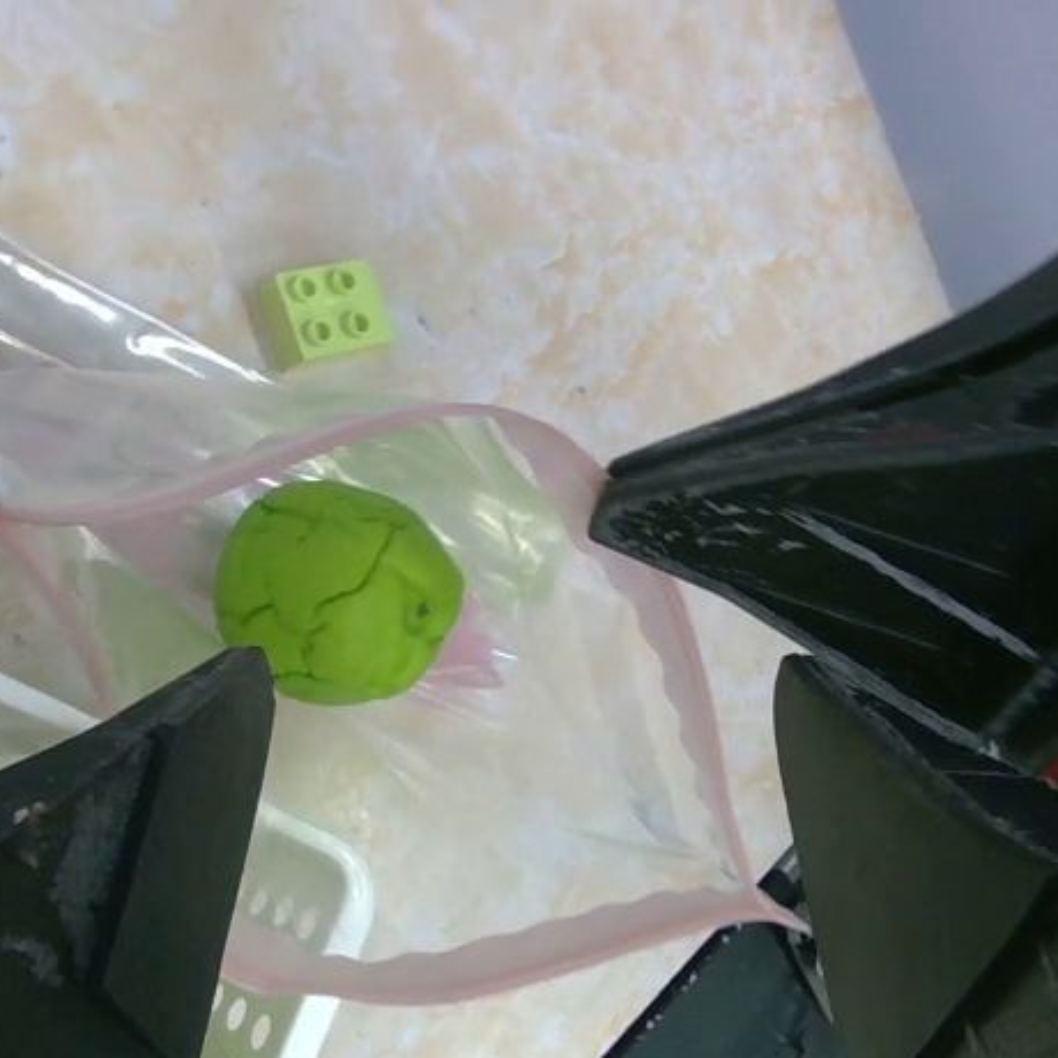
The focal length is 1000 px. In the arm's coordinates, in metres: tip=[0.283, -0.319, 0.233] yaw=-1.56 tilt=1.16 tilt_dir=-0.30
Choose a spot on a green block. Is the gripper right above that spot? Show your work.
Green block: pixel (325, 316)
Where the gripper would land: (142, 716)
Gap right in the image ≈ 0.047 m
Gap up in the image ≈ 0.143 m
Image right, in the arm's axes = (cos(yaw), sin(yaw)) = (cos(-1.56), sin(-1.56)) = (0.011, -1.000)
Image up, in the arm's axes = (-sin(yaw), cos(yaw)) = (1.000, 0.011)
Move = gap right × image right + gap up × image up = 0.047 × (0.011, -1.000) + 0.143 × (1.000, 0.011) = (0.144, -0.045) m
Target = tip + move = (0.283, -0.319) + (0.144, -0.045) = (0.427, -0.364) m
Distance to move = √(0.144² + (-0.045)²) = 0.151 m
Lined up (within 0.02 m)? 0.151 ≥ 0.02, so no
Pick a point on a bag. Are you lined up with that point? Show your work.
Bag: pixel (35, 424)
Where the gripper would land: (142, 716)
Gap right in the image ≈ -0.042 m
Gap up in the image ≈ 0.090 m
Image right, in the arm's axes = (cos(yaw), sin(yaw)) = (cos(-1.56), sin(-1.56)) = (0.011, -1.000)
Image up, in the arm's axes = (-sin(yaw), cos(yaw)) = (1.000, 0.011)
Move = gap right × image right + gap up × image up = -0.042 × (0.011, -1.000) + 0.090 × (1.000, 0.011) = (0.090, 0.043) m
Target = tip + move = (0.283, -0.319) + (0.090, 0.043) = (0.373, -0.276) m
Distance to move = √(0.090² + 0.043²) = 0.100 m
Lined up (within 0.02 m)? 0.100 ≥ 0.02, so no
